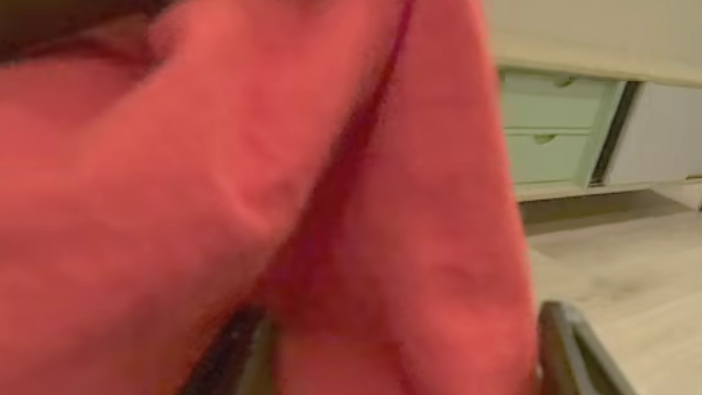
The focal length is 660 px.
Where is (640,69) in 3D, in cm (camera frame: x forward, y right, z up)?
(180.1, 80.7, 35.3)

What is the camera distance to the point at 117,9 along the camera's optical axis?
99mm

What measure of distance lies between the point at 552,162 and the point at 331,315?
175.3 cm

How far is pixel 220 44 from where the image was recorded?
9.3 cm

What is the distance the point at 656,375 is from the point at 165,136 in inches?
58.25

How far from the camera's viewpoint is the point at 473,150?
0.110m

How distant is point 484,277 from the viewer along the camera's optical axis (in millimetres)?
112

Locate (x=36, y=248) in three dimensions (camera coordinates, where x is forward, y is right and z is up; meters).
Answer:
(0.082, -0.037, -0.006)

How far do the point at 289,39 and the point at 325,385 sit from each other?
0.192ft

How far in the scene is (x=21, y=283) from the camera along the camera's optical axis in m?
0.080

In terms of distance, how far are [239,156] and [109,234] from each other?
1.9 centimetres

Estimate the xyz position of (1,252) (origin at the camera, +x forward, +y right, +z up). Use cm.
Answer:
(8.0, -4.1, -0.7)

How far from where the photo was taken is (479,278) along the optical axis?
11.2 centimetres

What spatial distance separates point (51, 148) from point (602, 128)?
1929 mm

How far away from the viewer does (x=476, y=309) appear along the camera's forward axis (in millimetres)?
111

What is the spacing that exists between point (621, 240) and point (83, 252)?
2199 millimetres

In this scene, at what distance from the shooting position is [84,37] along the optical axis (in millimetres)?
102

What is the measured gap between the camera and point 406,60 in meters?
0.107
